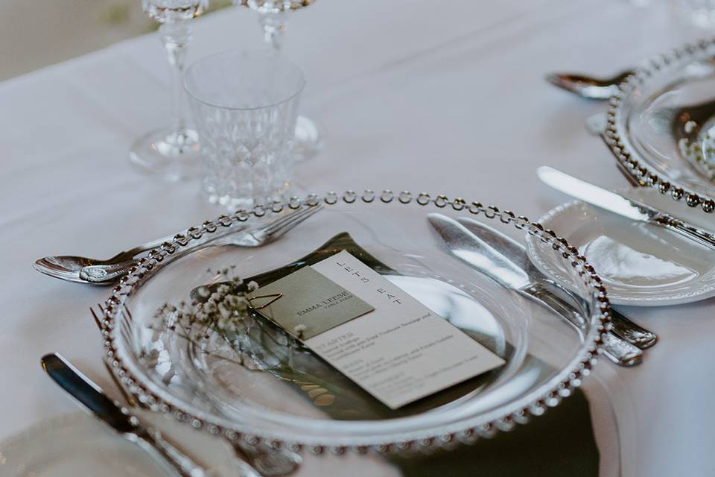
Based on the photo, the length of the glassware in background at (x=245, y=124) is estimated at 0.116 m.
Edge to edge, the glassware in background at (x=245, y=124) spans 0.074 m.
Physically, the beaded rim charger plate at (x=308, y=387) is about 0.300 m in length.
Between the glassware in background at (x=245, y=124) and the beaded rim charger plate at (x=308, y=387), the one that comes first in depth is the beaded rim charger plate.
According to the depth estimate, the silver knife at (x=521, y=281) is 0.838 m from the camera.
